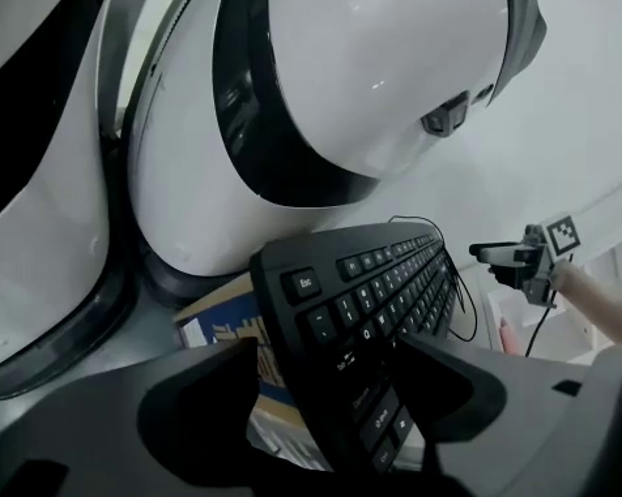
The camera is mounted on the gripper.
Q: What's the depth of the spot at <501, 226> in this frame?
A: Around 45.0 cm
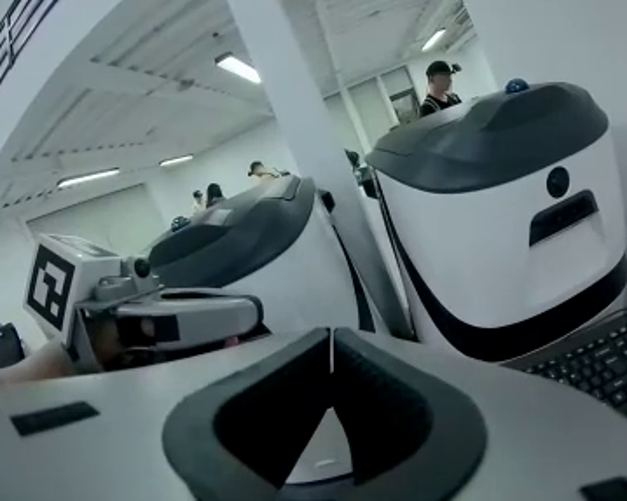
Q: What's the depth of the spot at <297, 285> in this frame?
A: Around 53.0 cm
